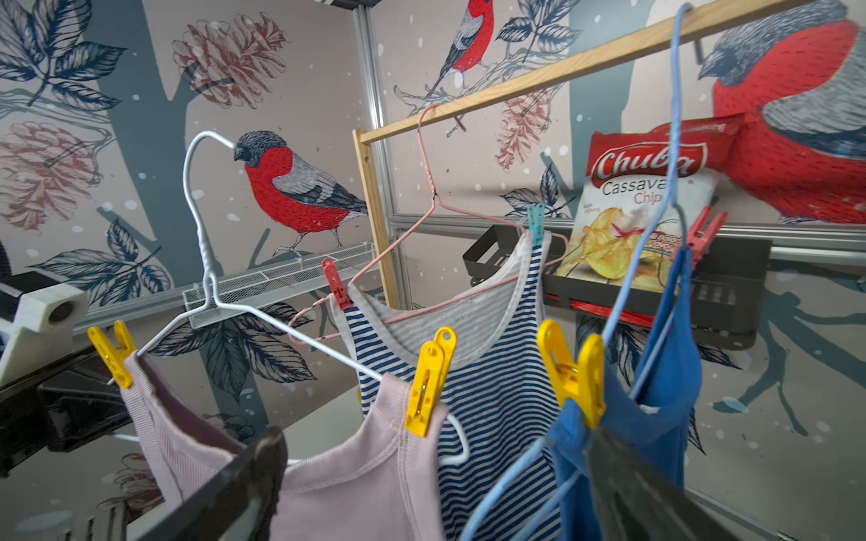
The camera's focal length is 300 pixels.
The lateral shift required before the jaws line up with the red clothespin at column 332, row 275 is 0.116 m left.
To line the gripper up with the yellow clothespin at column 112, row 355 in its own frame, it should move 0.271 m left and 0.087 m down.
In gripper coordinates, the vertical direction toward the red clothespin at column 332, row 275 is down.
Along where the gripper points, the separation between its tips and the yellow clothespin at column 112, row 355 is 0.131 m.
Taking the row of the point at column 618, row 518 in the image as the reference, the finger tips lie above it.
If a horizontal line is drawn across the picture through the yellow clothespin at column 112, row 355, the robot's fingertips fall below it.
